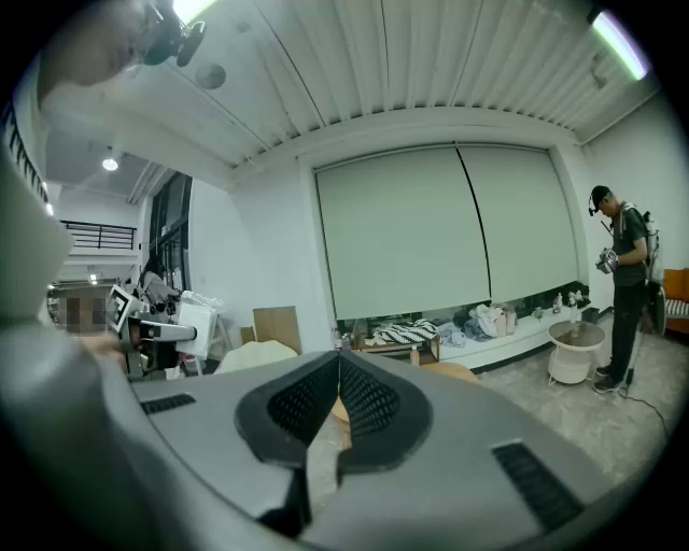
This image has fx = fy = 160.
Input: How far away from the viewer does pixel [271, 347] sit?
Output: 1.65 metres
Input: Pixel [311, 292] is how far from the camera?
Output: 1.68 metres
Input: Checking: how far is pixel [291, 164] from my camera right now?
Output: 1.72 metres
Input: What's nearer the camera in this picture, pixel [223, 280] or pixel [447, 267]?
Output: pixel [447, 267]
